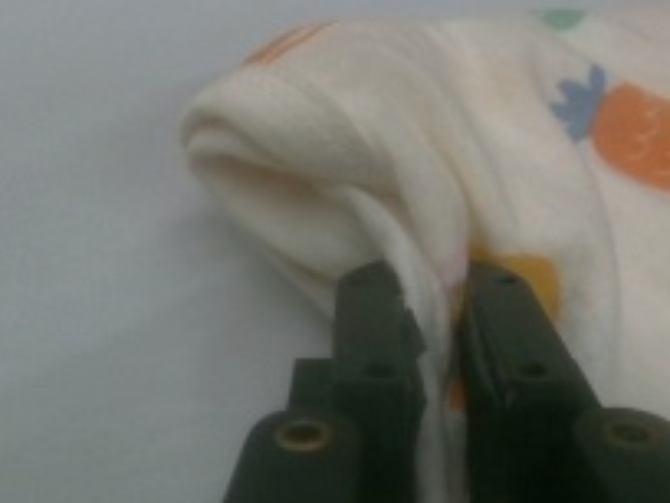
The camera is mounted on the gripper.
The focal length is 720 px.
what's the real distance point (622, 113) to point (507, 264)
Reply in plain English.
Around 2.2 inches, point to point.
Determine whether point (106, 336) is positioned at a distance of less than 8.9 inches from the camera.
yes
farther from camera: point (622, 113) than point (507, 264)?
yes
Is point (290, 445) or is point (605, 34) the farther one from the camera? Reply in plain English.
Point (605, 34) is further.
